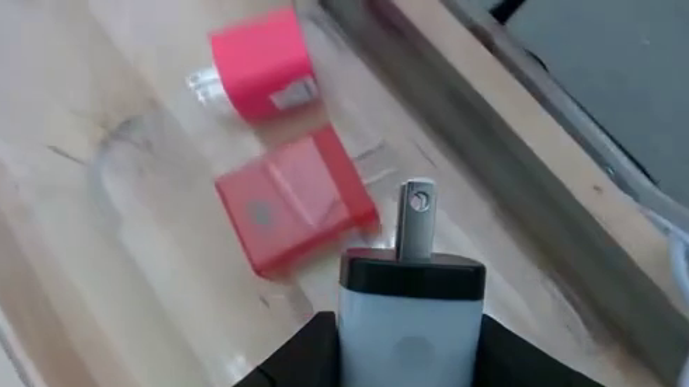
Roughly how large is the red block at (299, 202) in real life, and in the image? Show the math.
Actual span ~ 5.4 cm
Opposite edges: (237, 232), (357, 175)
Span in the image = sqrt((357 - 237)**2 + (232 - 175)**2) = 133 px
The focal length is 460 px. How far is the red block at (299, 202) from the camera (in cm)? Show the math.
Depth = focal length * actual span / span in the image = 460 * 5.4 / 133 = 18.7 cm
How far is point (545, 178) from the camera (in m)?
0.191
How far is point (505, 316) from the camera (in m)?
0.193
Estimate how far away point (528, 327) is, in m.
0.192
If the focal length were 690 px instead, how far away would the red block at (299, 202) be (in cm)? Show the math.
Depth = focal length * actual span / span in the image = 690 * 5.4 / 133 = 28.0 cm
